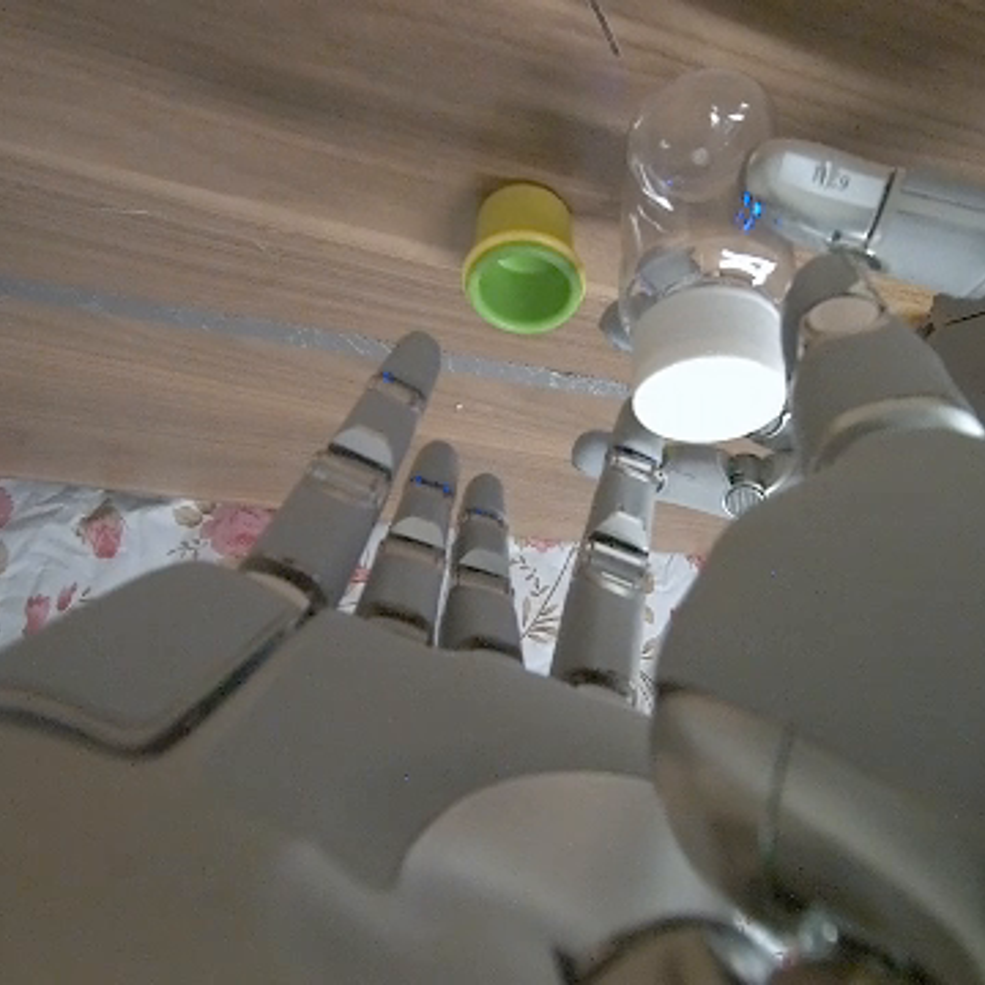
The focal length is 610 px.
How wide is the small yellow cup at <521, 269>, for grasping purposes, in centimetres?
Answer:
Something like 4.6 cm.
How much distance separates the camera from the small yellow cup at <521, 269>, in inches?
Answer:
It's about 10.6 in away.
